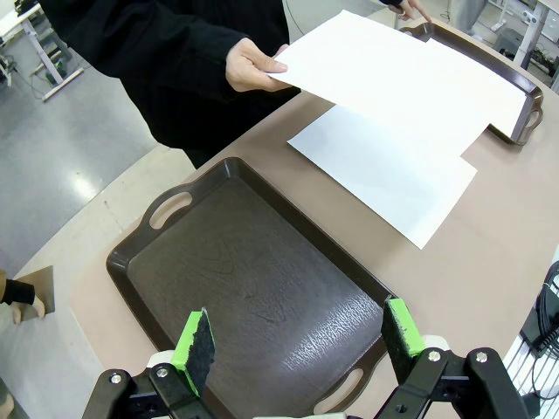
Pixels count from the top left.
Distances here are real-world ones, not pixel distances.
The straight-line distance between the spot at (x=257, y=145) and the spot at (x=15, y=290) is 157.7 cm.
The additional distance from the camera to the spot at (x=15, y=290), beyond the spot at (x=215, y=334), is 78.5 cm.
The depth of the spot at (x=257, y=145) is 57.2 cm.
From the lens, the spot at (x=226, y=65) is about 40.7 cm away.
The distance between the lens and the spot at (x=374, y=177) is 51.8 cm.
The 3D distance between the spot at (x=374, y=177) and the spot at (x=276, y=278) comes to 23.6 cm.
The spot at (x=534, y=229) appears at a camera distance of 44.2 cm.
